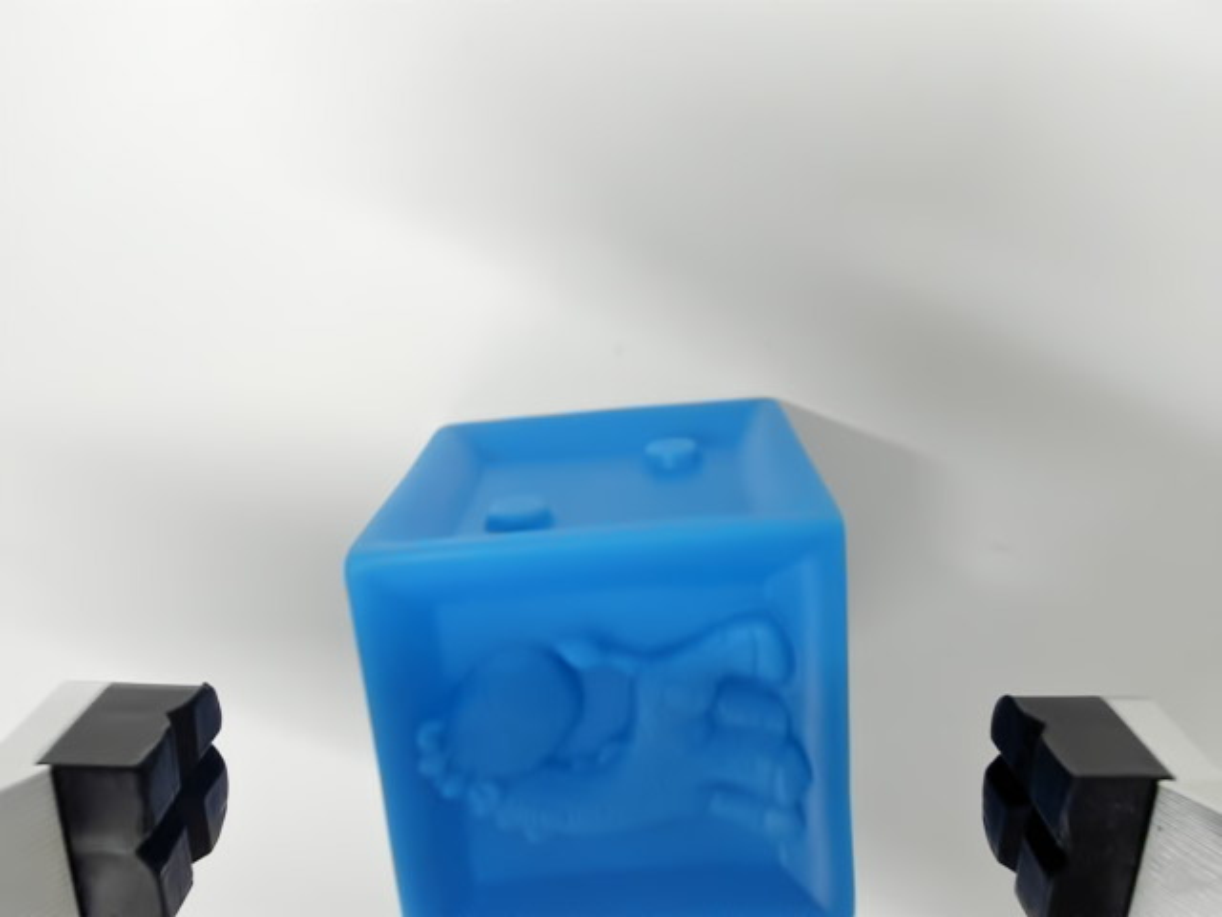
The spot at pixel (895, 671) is 0 centimeters above the table.
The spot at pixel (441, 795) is 5 centimeters above the table.
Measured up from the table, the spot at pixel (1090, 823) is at 7 centimeters.
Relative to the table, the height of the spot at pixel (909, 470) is 0 centimeters.
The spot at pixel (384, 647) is 5 centimeters above the table.
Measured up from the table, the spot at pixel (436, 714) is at 5 centimeters.
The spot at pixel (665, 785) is 5 centimeters above the table.
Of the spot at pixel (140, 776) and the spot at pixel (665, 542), the spot at pixel (140, 776) is higher.
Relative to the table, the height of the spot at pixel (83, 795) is 7 centimeters.
